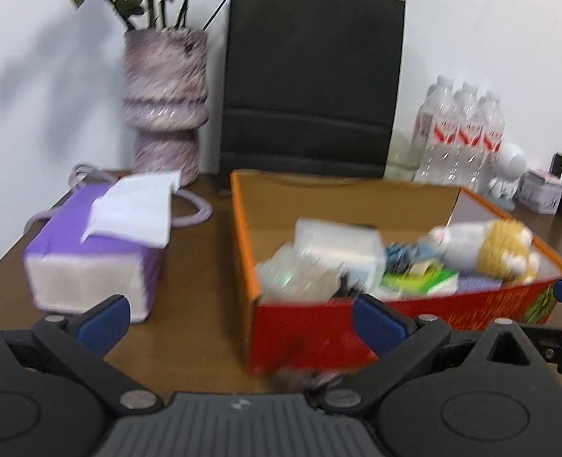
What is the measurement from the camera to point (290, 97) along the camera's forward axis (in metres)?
0.473

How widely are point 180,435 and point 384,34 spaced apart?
1.728 ft

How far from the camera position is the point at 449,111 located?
0.571 meters

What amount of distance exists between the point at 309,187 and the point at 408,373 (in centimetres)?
35.4

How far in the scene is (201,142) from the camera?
57.9 centimetres

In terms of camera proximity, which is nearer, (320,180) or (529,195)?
(320,180)

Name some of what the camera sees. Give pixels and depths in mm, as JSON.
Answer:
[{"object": "tabletop", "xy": [197, 346], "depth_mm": 251}]

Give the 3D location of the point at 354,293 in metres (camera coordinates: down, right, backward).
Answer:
(0.054, 0.062, -0.286)

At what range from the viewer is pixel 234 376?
22.9cm

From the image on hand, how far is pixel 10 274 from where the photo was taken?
27.5 centimetres

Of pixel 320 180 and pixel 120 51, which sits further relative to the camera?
pixel 120 51

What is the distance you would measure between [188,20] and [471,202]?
0.525m

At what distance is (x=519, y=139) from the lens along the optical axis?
65.9cm

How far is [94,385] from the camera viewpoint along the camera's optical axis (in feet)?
0.195

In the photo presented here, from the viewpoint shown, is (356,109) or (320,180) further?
(356,109)

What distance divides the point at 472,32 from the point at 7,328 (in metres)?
0.844

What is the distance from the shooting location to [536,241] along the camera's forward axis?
32.0cm

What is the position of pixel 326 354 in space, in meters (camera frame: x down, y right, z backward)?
(0.087, 0.033, -0.229)
